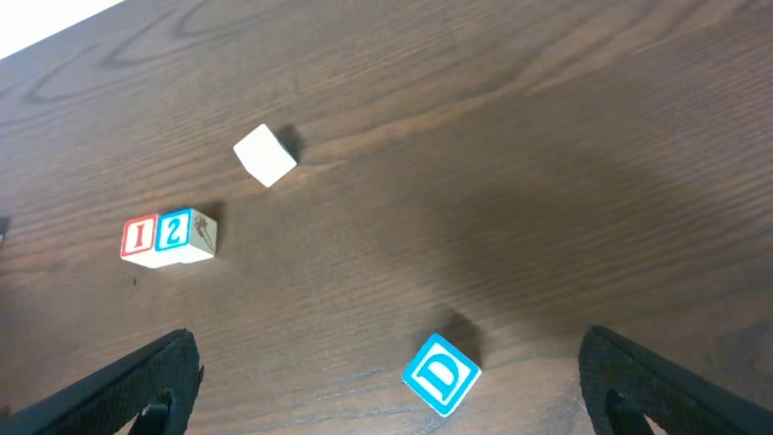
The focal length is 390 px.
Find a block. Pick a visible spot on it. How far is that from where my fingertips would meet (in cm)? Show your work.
Where the fingertips would meet: at (382, 359), depth ≈ 9.5 cm
Block: at (441, 373), depth ≈ 19.9 cm
Ahead = object depth − fingertip depth = 19.9 − 9.5 = 10.4 cm
Right of the fingertips ≈ 3.0 cm
Down from the fingertips ≈ 4.6 cm
Distance = √(ahead² + right² + down²) = √(10.4² + 3.0² + 4.6²) = 11.8 cm
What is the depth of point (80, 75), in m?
0.444
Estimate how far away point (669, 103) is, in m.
0.251
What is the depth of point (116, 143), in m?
0.383
